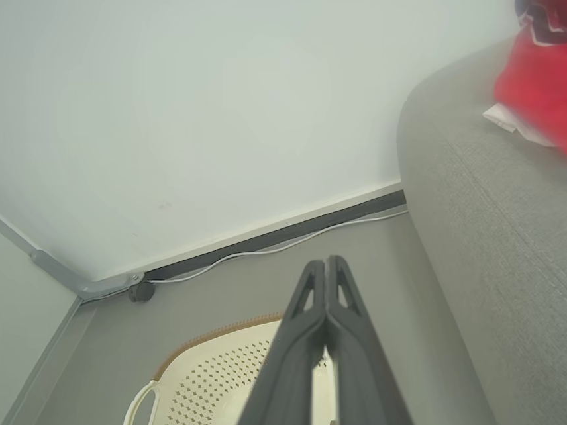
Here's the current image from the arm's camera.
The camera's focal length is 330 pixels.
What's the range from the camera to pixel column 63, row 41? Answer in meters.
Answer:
0.667 meters
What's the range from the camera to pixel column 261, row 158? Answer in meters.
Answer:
0.802 meters
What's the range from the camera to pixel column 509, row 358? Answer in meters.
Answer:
0.232 meters
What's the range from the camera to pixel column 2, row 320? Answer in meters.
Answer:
0.829 meters
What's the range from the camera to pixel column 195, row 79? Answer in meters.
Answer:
0.699 meters
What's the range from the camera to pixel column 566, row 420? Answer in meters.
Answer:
0.179 meters
